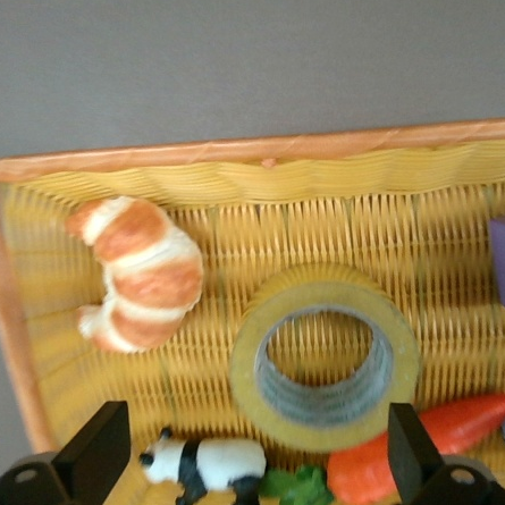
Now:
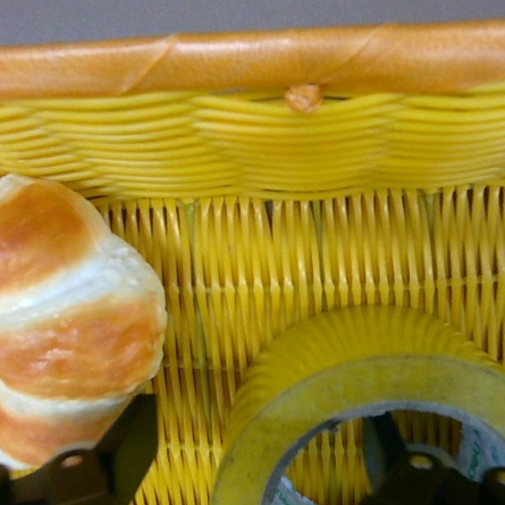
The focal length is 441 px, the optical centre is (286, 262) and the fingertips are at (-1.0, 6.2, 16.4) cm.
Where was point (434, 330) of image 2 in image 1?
[346, 273]
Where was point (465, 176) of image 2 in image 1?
[364, 190]
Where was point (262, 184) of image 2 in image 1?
[253, 196]
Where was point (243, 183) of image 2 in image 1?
[242, 196]
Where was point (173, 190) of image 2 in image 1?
[204, 200]
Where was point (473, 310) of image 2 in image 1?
[375, 264]
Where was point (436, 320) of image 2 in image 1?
[352, 269]
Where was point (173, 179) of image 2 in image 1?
[204, 195]
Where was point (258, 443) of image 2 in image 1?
[254, 326]
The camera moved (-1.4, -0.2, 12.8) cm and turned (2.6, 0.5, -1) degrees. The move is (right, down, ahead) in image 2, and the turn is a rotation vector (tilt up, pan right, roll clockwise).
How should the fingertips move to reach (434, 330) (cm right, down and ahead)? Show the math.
In image 1: (346, 273)
Lens distortion: small
Without the rotation = (346, 273) rotated by (-2.6, -0.5, 1) degrees = (342, 294)
Disparity in x = 342 - 434 = -92 px
Pixels from centre = 342 - 286 = 56 px
Depth = (focal length × move right - pixels from centre × move ahead) / disparity = (441 × (-1.4) - 56 × 12.8) / (-92) = (-617.4 - 716.8) / (-92) = -1334.2 / (-92) = 14.5 cm
Right of the camera = (x - centre x) × depth / focal length = (434 - 286) × 14.5 / 441 = 4.9 cm
Down from the camera = (y - centre y) × depth / focal length = (330 - 262) × 14.5 / 441 = 2.2 cm
Offset = (right, down, depth) - fingertips = (4.9, 2.2, 14.5) - (-1.0, 6.2, 16.4) = (5.9, -4.0, -1.9) cm
Between the fingers? no
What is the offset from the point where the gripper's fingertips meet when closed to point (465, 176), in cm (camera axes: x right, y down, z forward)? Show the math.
In image 1: (364, 190)
Lens distortion: small
Without the rotation = (364, 190) rotated by (-2.6, -0.5, 1) degrees = (361, 212)
Disparity in x = 361 - 465 = -104 px
Pixels from centre = 361 - 286 = 75 px
Depth = (focal length × move right - pixels from centre × move ahead) / disparity = (441 × (-1.4) - 75 × 12.8) / (-104) = (-617.4 - 960) / (-104) = -1577.4 / (-104) = 15.2 cm
Right of the camera = (x - centre x) × depth / focal length = (465 - 286) × 15.2 / 441 = 6.2 cm
Down from the camera = (y - centre y) × depth / focal length = (176 - 262) × 15.2 / 441 = -3.0 cm
Offset = (right, down, depth) - fingertips = (6.2, -3.0, 15.2) - (-1.0, 6.2, 16.4) = (7.2, -9.2, -1.2) cm
Between the fingers? no
